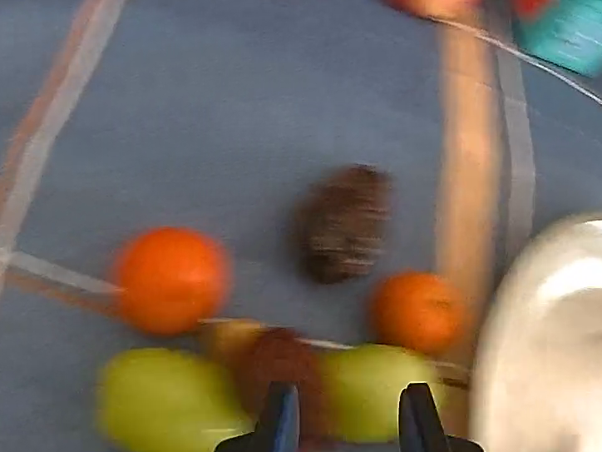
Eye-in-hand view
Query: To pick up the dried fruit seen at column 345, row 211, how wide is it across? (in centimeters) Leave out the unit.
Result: 3.7
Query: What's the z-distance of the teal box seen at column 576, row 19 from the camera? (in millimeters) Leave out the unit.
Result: 287
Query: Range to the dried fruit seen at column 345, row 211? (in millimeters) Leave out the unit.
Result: 206
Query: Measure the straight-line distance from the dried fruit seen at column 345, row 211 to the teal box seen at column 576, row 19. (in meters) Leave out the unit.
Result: 0.224
